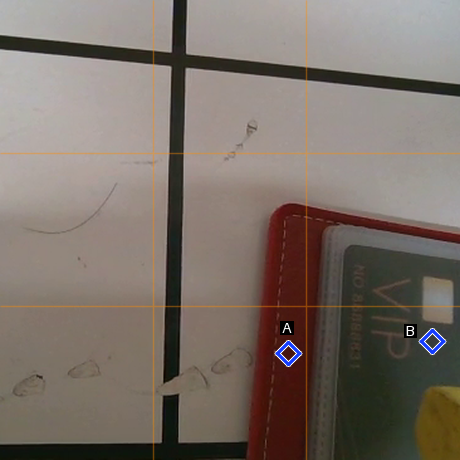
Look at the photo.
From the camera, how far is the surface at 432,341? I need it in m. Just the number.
0.121
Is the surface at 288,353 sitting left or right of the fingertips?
right
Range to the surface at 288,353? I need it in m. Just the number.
0.119
